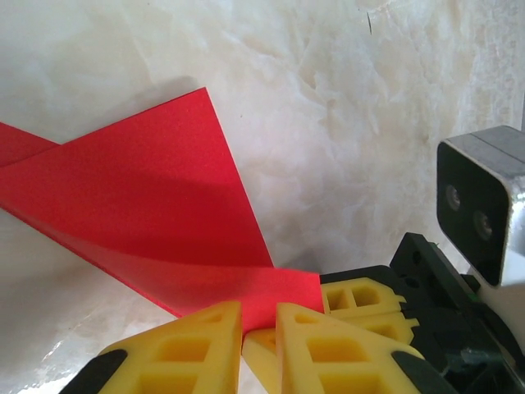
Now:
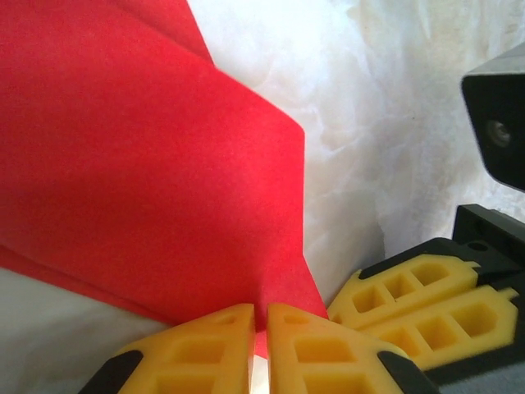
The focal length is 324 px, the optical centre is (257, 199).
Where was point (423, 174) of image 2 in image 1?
[376, 227]
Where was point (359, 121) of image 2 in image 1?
[326, 187]
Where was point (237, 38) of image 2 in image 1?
[251, 138]
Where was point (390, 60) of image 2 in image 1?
[348, 148]
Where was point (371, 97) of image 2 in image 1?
[334, 172]
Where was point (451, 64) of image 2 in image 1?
[397, 150]
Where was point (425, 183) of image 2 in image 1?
[378, 234]
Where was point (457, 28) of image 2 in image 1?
[400, 126]
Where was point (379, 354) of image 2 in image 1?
on the gripper
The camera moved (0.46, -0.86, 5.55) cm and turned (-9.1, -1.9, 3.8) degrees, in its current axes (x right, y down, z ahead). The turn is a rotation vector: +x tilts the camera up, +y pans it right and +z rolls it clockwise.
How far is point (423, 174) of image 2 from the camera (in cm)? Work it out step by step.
Same point in image 1: (376, 227)
Lens distortion: small
With the camera's turn undone = (376, 227) rotated by (9.1, 1.9, -3.8) degrees = (388, 167)
Disparity in x = 388 - 423 = -35 px
Pixels from centre = 388 - 257 = 131 px
Depth = (focal length × move right - pixels from centre × move ahead) / disparity = (324 × 0.46 - 131 × 5.55) / (-35) = (149.04 - 727.05) / (-35) = -578.01 / (-35) = 16.5 cm
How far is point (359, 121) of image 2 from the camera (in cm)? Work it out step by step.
Same point in image 1: (326, 187)
Lens distortion: small
With the camera's turn undone = (326, 187) rotated by (9.1, 1.9, -3.8) degrees = (336, 129)
Disparity in x = 336 - 359 = -23 px
Pixels from centre = 336 - 257 = 79 px
Depth = (focal length × move right - pixels from centre × move ahead) / disparity = (324 × 0.46 - 79 × 5.55) / (-23) = (149.04 - 438.45) / (-23) = -289.41 / (-23) = 12.6 cm
